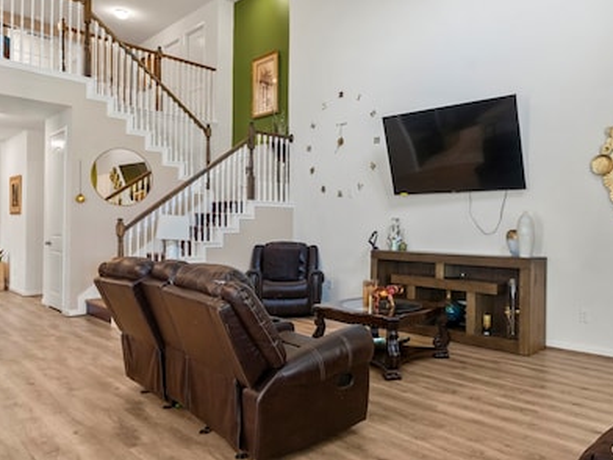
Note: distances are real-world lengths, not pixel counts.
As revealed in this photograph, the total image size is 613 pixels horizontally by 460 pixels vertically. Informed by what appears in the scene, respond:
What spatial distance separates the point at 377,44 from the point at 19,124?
5.88 metres

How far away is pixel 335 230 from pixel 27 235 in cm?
529

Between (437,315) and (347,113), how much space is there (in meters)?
3.18

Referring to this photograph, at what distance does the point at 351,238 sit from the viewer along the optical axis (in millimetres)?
6643

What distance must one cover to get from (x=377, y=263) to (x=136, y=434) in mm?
3394

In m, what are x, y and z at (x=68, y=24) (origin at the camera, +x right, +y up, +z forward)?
(-3.64, 3.21, 8.48)

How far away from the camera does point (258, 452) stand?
2.49 metres

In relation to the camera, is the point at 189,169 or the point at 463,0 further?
the point at 189,169

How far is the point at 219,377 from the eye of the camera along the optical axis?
2.76m

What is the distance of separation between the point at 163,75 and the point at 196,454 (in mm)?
8445

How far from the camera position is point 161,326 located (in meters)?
3.22

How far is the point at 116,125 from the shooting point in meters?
7.49

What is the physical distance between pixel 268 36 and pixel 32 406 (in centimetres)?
677

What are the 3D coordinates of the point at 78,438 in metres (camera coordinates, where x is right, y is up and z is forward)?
(-1.21, -1.13, 3.00)

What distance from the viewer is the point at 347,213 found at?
668 centimetres

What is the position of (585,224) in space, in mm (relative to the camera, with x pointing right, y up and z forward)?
(2551, 49, 4293)

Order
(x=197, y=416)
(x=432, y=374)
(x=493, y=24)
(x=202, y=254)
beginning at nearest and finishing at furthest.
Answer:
(x=197, y=416) → (x=432, y=374) → (x=493, y=24) → (x=202, y=254)

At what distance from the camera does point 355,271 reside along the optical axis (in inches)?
260

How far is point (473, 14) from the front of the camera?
5.16 meters

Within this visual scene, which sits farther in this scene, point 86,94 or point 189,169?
point 189,169

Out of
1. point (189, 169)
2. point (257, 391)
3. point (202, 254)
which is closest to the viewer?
point (257, 391)

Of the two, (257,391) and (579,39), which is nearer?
(257,391)

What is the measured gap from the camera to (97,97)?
24.0 ft
